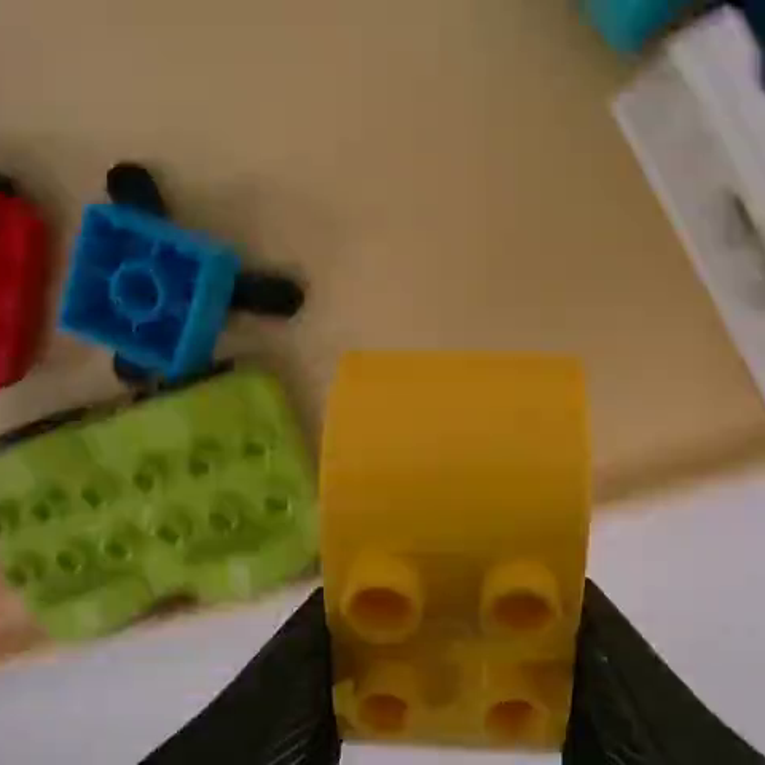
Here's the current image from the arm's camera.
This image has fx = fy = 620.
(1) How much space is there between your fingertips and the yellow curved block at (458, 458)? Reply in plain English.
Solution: Straight-line range from the fingertips to the yellow curved block at (458, 458): 3.5 cm.
